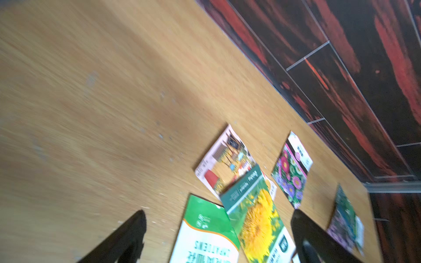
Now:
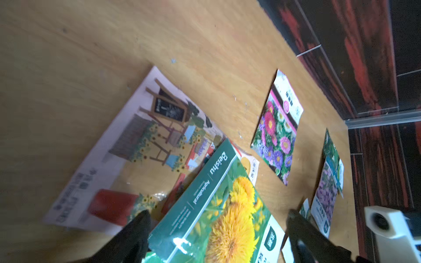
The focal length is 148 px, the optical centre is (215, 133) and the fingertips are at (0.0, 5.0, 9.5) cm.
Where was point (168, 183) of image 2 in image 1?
[229, 177]
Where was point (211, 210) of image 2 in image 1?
[248, 199]
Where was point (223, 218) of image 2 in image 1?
[253, 208]
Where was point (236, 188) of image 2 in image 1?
[261, 195]
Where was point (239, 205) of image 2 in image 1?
[262, 206]
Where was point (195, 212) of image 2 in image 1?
[240, 195]
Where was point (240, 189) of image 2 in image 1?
[264, 197]
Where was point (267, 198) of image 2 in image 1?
[282, 214]
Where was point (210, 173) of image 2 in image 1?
[248, 179]
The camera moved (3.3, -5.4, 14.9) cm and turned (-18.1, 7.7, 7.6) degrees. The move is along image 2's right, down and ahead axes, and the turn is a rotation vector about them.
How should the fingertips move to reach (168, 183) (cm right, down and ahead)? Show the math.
Match in image 1: (229, 177)
Lens distortion: small
Without the rotation = (229, 177) rotated by (18.1, -7.7, -7.6) degrees = (211, 128)
Disparity in y = 128 - 183 = -55 px
Pixels from centre = 128 - 133 = -5 px
Depth = (focal length * move down - pixels from centre * move ahead) / disparity = (148 * (-5.4) - (-5) * 14.9) / (-55) = (-799.2 - (-74.5)) / (-55) = -724.7 / (-55) = 13.2 cm
Right of the camera ≈ -4.2 cm
Down from the camera ≈ 4.3 cm
From the fingertips = (right, down, depth) - fingertips = (-4.2, 4.3, 13.2) - (0.0, 5.0, 9.5) = (-4.2, -0.7, 3.7) cm
Between the fingers? no
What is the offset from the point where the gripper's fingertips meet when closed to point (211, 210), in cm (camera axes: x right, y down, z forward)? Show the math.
Match in image 1: (248, 199)
Lens distortion: small
Without the rotation = (248, 199) rotated by (18.1, -7.7, -7.6) degrees = (230, 145)
Disparity in y = 145 - 210 = -65 px
Pixels from centre = 145 - 133 = 12 px
Depth = (focal length * move down - pixels from centre * move ahead) / disparity = (148 * (-5.4) - 12 * 14.9) / (-65) = (-799.2 - 178.8) / (-65) = -978 / (-65) = 15.0 cm
Right of the camera ≈ -0.4 cm
Down from the camera ≈ 7.4 cm
From the fingertips = (right, down, depth) - fingertips = (-0.4, 7.4, 15.0) - (0.0, 5.0, 9.5) = (-0.4, 2.4, 5.5) cm
Between the fingers? no
